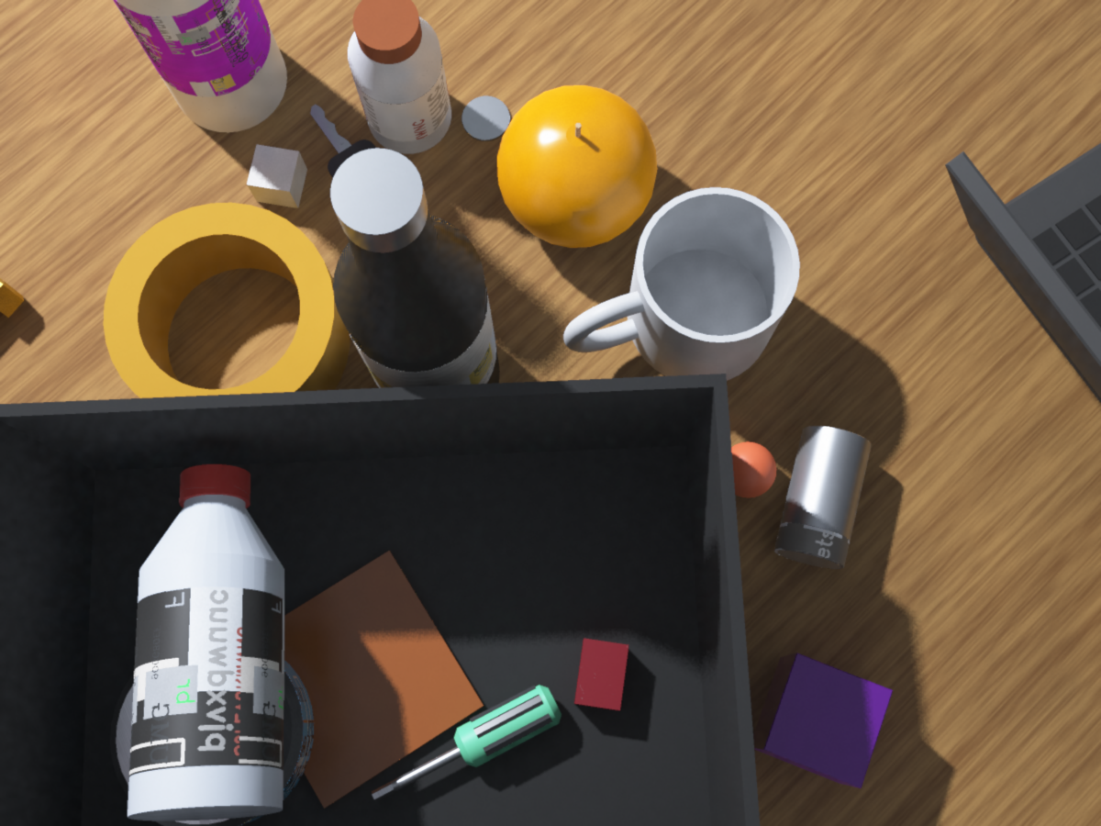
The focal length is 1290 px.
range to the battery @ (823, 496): 60 cm.
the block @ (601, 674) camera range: 59 cm.
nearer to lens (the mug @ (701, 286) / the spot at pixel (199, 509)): The spot at pixel (199, 509).
